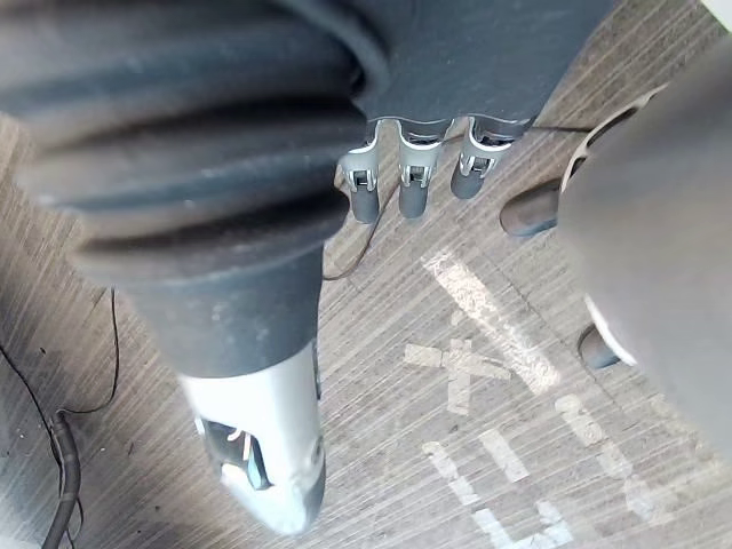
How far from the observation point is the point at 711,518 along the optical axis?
0.593m

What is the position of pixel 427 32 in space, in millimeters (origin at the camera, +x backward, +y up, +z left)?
(-66, 49, -13)

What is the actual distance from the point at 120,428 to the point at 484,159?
1.364m

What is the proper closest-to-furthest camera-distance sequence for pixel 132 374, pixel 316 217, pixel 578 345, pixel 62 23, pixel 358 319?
pixel 62 23, pixel 316 217, pixel 578 345, pixel 358 319, pixel 132 374

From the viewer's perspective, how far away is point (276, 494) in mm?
70

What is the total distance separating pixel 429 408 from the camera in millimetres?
722

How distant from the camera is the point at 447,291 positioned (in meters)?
0.644

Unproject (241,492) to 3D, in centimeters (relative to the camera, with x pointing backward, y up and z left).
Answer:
(-7.0, -4.1, 2.3)

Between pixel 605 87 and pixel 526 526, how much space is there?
80.5 centimetres

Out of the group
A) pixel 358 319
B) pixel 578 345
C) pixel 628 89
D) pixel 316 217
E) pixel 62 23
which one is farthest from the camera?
pixel 358 319

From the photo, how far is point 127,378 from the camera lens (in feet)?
3.432

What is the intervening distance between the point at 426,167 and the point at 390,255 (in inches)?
18.80

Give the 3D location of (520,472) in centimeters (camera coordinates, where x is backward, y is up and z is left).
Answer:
(-69.0, -36.4, -32.6)

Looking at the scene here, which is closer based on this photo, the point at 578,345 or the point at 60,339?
the point at 578,345

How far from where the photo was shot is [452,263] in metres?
0.628

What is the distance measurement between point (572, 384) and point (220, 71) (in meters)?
0.726

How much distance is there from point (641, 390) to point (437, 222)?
0.445 meters

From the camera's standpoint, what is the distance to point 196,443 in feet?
3.305

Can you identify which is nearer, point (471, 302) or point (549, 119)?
point (549, 119)

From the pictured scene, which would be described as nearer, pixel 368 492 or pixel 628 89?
pixel 628 89

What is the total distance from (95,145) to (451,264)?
2.043 ft

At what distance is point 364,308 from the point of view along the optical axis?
27.96 inches

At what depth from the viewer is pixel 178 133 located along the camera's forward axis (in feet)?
0.142
